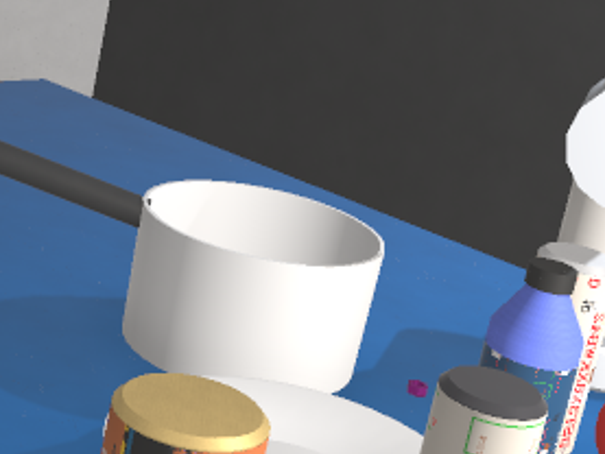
1. If I'm looking through this camera, how far away is the surface at (586,234)? Roughly is fine.
1147 millimetres.
2. What's the straight distance from the surface at (357,258) over to the surface at (36,321)? Roughly is fine.
233 millimetres.
3. Work out how far the surface at (276,365) is from the surface at (293,53). Roughly is fine.
714 millimetres.
4. How much further away from here is the surface at (293,53) than the surface at (357,258)? Roughly is fine.
556 millimetres.
5. Between the surface at (586,234) and the surface at (291,247), how far is it? Roughly is fine.
219 millimetres.
6. Let me know the depth of the surface at (291,247). Roughly is fine.
1135 millimetres.
